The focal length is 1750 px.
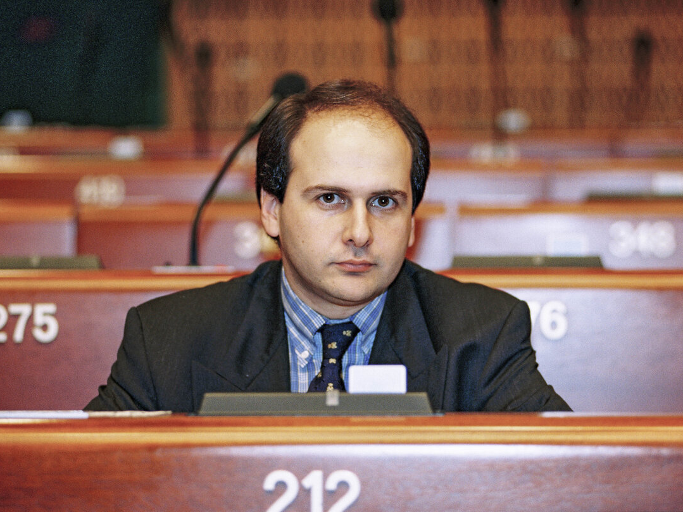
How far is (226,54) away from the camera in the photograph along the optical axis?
48.6 ft

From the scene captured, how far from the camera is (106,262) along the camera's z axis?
17.1 feet

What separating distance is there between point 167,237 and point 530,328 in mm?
2353

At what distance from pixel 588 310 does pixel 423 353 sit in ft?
1.82

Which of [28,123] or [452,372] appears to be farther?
[28,123]

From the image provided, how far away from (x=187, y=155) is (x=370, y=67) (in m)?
4.85

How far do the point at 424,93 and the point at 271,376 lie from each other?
11.9 metres

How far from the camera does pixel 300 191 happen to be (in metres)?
3.03

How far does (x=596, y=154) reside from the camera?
388 inches

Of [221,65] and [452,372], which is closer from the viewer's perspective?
[452,372]

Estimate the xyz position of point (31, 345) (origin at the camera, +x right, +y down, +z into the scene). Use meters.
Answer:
(-0.63, 0.18, 3.55)

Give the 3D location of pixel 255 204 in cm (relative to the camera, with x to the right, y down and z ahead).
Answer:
(-28, -17, 570)

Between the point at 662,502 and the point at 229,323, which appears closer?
the point at 662,502

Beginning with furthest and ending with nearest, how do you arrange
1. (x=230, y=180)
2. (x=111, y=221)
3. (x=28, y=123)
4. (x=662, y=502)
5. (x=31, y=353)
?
(x=28, y=123), (x=230, y=180), (x=111, y=221), (x=31, y=353), (x=662, y=502)

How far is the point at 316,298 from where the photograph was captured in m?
3.20

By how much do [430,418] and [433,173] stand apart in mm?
5430

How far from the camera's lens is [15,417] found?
1.72 meters

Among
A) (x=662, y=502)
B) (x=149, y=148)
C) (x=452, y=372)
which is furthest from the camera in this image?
(x=149, y=148)

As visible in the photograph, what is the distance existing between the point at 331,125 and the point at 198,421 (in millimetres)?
1441

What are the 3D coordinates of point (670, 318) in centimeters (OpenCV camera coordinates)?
(65, 12, 345)

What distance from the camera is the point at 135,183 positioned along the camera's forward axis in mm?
7239

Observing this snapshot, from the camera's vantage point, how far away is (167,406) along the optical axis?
3.02 meters

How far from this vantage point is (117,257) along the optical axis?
519cm
